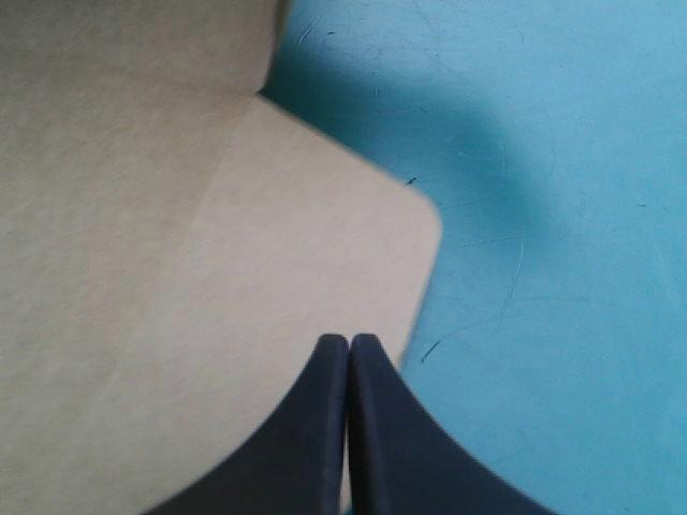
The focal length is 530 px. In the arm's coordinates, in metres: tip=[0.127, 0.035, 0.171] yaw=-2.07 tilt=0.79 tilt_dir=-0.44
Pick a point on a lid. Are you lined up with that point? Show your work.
Lid: at (162, 269)
Spot straight below the gripper: (358, 414)
Offset right in the image ≈ -0.087 m
Offset up in the image ≈ 0.061 m
Image right, in the arm's axes = (cos(yaw), sin(yaw)) = (cos(-2.07), sin(-2.07)) = (-0.479, -0.878)
Image up, in the arm's axes = (-sin(yaw), cos(yaw)) = (0.878, -0.479)
Move = offset right * image right + offset up * image up = -0.087 * (-0.479, -0.878) + 0.061 * (0.878, -0.479) = (0.095, 0.047) m
Target = tip + move = (0.127, 0.035) + (0.095, 0.047) = (0.222, 0.082) m
Length of the move = sqrt(0.095^2 + 0.047^2) = 0.106 m
Lined up (within 0.02 m)? 0.106 >= 0.02, so no
